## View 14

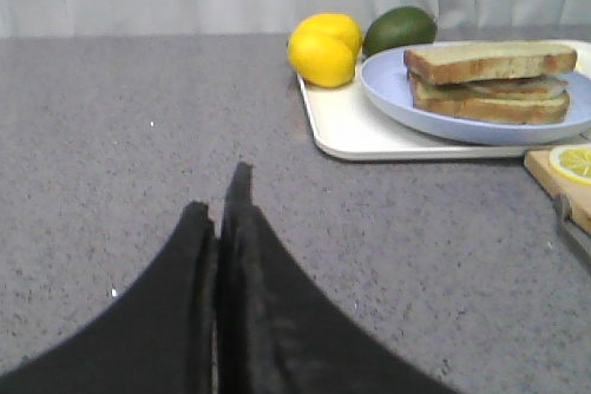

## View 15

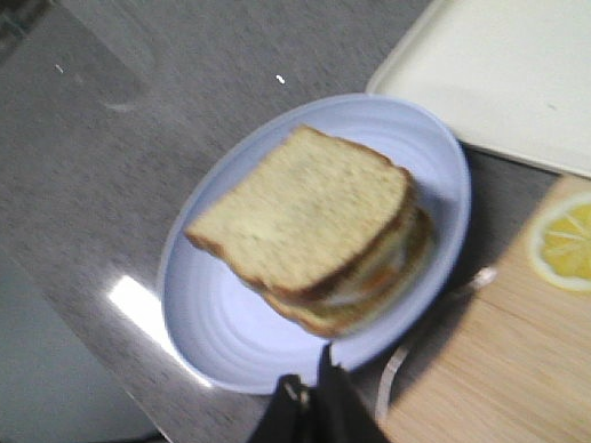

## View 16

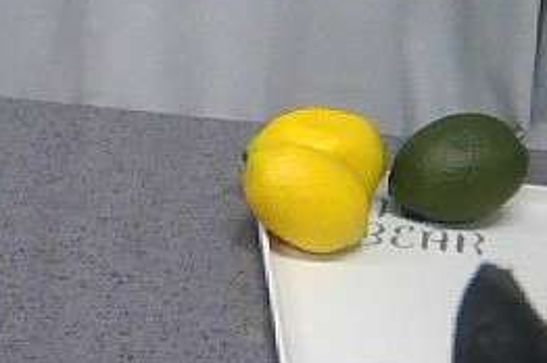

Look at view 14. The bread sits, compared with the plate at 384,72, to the right in the photo.
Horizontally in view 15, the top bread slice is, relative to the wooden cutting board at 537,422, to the left.
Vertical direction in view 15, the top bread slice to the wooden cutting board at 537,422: down.
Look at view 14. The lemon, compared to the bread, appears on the left side in the image.
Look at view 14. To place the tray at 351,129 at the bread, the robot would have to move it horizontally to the right in the image.
